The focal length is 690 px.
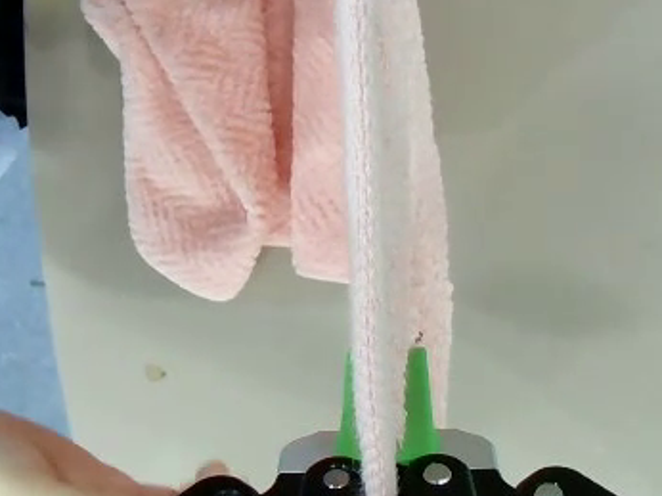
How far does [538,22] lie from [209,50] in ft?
0.708

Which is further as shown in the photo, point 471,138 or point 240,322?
point 240,322

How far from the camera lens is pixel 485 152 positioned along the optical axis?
46.0 cm

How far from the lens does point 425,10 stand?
0.438 metres

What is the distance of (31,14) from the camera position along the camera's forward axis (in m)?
0.496

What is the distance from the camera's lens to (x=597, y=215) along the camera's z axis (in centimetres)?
45.7

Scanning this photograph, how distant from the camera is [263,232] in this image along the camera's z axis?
0.477 m

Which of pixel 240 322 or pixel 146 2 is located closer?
pixel 146 2

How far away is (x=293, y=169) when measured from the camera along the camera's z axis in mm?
461

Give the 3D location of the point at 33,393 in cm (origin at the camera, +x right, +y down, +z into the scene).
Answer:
(-83.0, 41.0, 178.7)

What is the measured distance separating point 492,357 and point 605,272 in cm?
10.6

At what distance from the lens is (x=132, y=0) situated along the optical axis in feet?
1.372

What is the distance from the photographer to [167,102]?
447 mm

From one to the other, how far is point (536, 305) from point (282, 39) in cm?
26.1

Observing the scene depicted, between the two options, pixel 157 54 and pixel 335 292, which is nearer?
pixel 157 54

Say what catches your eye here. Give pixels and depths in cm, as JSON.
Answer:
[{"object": "table", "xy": [607, 115], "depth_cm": 43.4}]

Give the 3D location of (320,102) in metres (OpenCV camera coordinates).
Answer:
(-0.007, -0.094, 0.441)

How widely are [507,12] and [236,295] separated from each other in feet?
0.950
